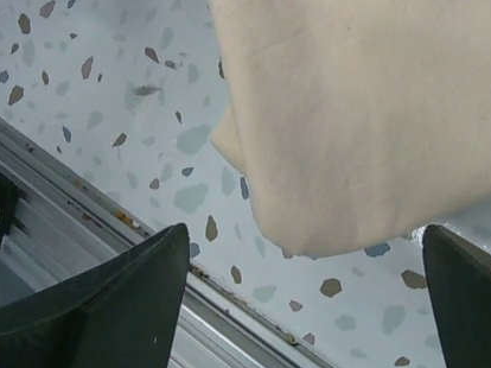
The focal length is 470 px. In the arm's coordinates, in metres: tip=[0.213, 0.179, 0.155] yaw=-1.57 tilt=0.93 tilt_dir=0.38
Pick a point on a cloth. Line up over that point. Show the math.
Cloth: at (307, 247)
Where the gripper would land: (374, 211)
Gap right in the image ≈ -0.028 m
Gap up in the image ≈ -0.016 m
Image right, in the arm's axes = (cos(yaw), sin(yaw)) = (cos(-1.57), sin(-1.57)) = (0.001, -1.000)
Image up, in the arm's axes = (-sin(yaw), cos(yaw)) = (1.000, 0.001)
Move = gap right × image right + gap up × image up = -0.028 × (0.001, -1.000) + (-0.016) × (1.000, 0.001) = (-0.016, 0.028) m
New position = tip + move = (0.213, 0.179) + (-0.016, 0.028) = (0.197, 0.207) m
Length of the move = √((-0.016)² + 0.028²) = 0.032 m
Lined up already (within 0.02 m)? 0.032 ≥ 0.02, so no
